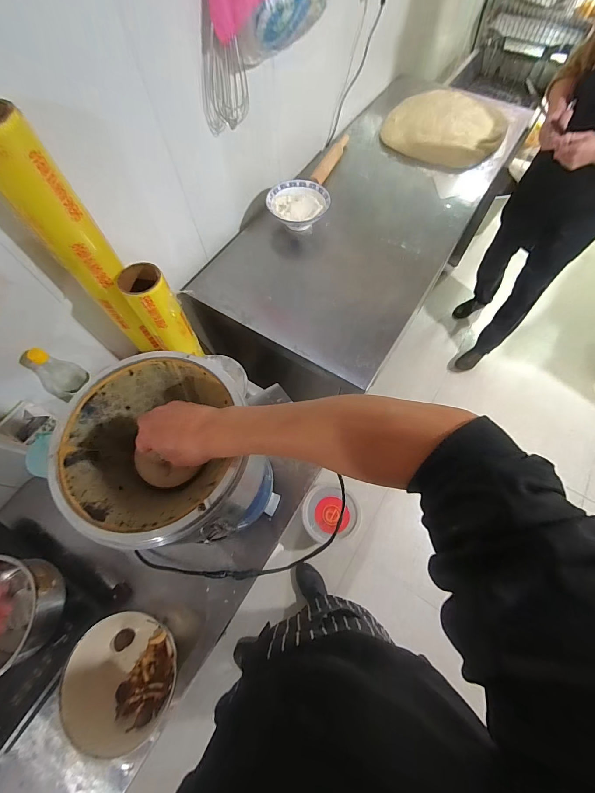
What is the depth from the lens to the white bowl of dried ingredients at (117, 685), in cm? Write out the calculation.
Edge pixels: (121, 612), (121, 757)
Real size across the view ≈ 26.9 cm
Apparent size = 757 - 612 = 145 px
Focal length ≈ 310 px
Distance from the camera = focal length * real size / apparent size = 310 * 26.9 / 145 = 57.5 cm
